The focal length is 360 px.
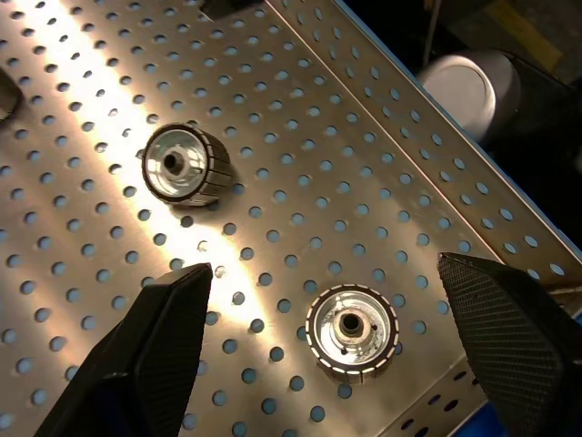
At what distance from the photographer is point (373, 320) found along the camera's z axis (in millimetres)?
166

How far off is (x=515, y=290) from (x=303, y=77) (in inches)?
7.79

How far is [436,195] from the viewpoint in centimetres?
21.4

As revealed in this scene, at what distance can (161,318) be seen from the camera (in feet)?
0.23

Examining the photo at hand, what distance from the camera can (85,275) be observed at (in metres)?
0.19

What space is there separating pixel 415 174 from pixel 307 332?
11.6 cm

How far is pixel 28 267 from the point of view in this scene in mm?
190

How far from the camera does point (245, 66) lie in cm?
23.7

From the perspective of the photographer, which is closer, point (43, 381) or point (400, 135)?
point (43, 381)

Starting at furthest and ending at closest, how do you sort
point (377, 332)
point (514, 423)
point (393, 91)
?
point (393, 91), point (377, 332), point (514, 423)

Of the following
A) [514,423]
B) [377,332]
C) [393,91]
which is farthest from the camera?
[393,91]

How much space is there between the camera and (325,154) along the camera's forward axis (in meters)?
0.22

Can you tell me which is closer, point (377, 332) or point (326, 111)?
point (377, 332)

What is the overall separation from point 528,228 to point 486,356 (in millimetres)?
111

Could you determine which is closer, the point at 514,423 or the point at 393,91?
the point at 514,423

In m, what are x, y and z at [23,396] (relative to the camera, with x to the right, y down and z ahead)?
(-0.131, 0.086, 0.173)

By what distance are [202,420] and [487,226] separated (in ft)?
0.58

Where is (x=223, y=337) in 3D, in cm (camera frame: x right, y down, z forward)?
(-3.5, 6.0, 18.3)

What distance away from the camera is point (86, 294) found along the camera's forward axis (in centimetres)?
18.8

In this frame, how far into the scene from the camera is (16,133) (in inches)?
8.46

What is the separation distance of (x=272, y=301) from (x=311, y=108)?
0.402 feet

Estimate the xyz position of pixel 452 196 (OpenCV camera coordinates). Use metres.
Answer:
(0.093, -0.014, 0.207)

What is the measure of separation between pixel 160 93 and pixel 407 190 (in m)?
0.17
